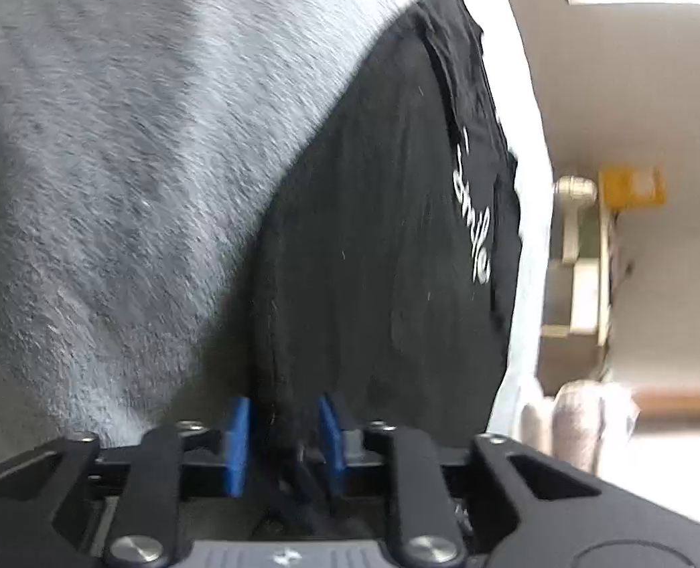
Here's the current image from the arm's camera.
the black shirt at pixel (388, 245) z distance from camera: 325 mm
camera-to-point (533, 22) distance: 1558 mm
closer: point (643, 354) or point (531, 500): point (531, 500)
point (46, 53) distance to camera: 120 mm
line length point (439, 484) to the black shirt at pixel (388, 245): 251 mm
